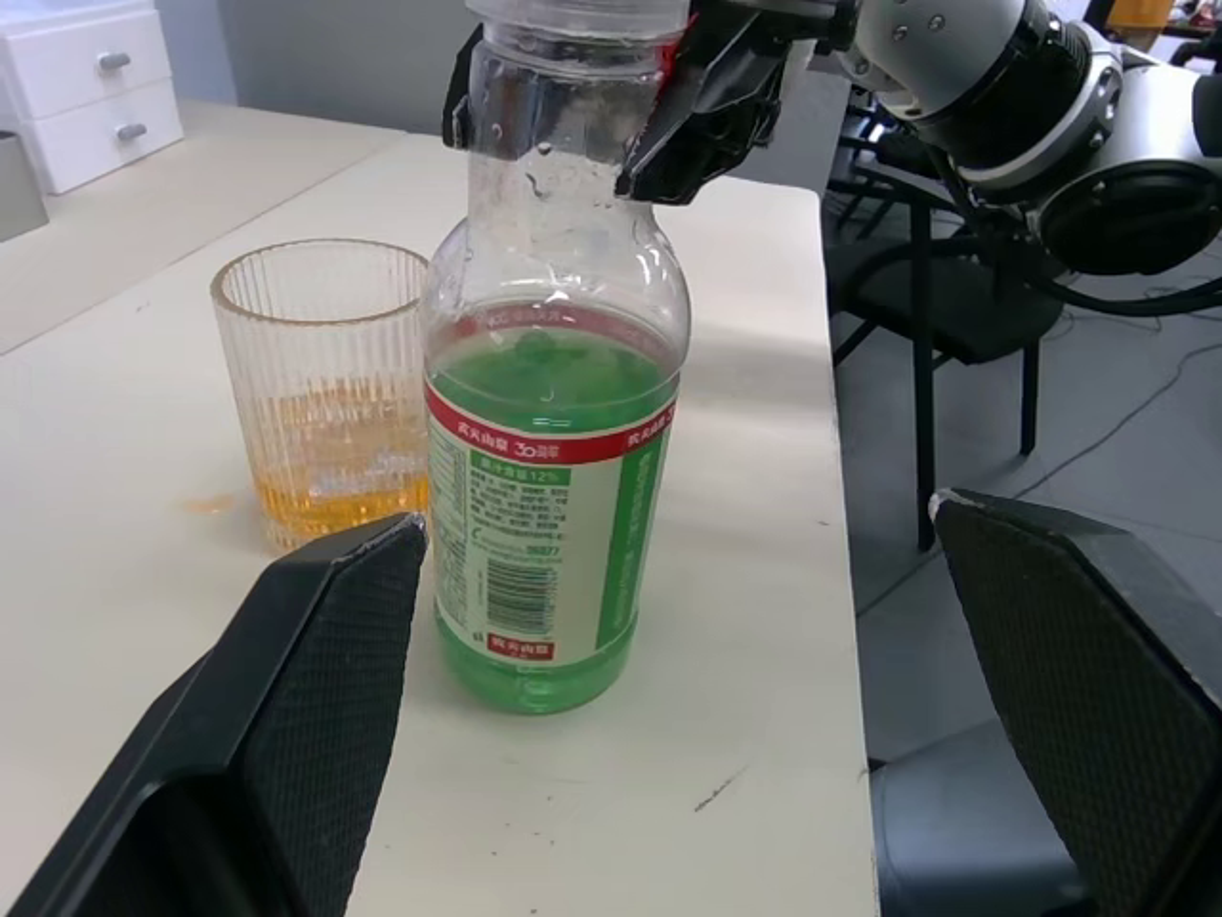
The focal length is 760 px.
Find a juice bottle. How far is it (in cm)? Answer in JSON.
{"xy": [524, 564], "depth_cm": 19.2}
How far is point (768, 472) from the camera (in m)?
0.334
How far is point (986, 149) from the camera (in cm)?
28.6
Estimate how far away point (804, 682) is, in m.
0.244
